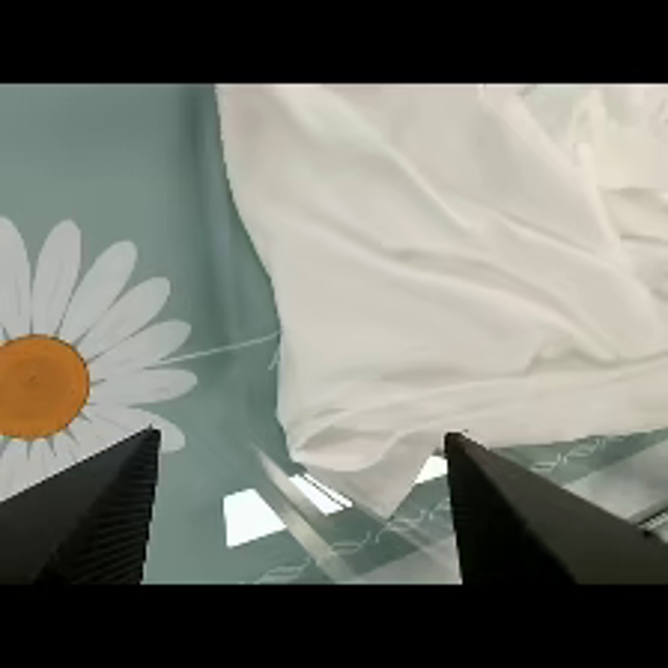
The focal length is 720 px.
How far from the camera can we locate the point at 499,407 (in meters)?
0.39

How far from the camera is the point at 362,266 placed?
321mm

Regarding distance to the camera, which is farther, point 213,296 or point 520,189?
point 520,189

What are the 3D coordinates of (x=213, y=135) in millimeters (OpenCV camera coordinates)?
(-37, -80, 273)

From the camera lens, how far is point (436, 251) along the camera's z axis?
0.34 metres

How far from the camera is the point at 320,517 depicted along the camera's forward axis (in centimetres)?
33.5

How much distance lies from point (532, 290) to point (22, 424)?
0.26 m

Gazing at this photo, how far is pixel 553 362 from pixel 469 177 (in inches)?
4.87

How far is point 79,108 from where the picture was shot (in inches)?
9.67

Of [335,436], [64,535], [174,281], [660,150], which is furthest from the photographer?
[660,150]

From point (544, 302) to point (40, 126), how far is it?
0.890 feet

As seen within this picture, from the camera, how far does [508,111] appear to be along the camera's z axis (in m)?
0.35

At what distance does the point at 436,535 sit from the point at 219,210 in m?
0.21

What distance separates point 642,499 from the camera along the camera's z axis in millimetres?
484

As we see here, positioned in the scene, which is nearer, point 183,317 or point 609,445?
point 183,317

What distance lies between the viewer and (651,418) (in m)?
0.47

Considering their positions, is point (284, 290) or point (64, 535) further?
point (284, 290)

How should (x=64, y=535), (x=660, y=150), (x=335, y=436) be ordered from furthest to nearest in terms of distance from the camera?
(x=660, y=150), (x=335, y=436), (x=64, y=535)

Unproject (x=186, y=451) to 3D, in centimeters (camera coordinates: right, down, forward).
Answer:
(-5.0, 4.3, 29.0)

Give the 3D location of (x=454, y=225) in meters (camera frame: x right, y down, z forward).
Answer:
(0.070, -0.058, 0.347)

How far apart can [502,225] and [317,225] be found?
0.11 m

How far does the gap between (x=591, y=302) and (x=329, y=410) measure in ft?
0.61

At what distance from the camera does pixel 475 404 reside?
14.84 inches
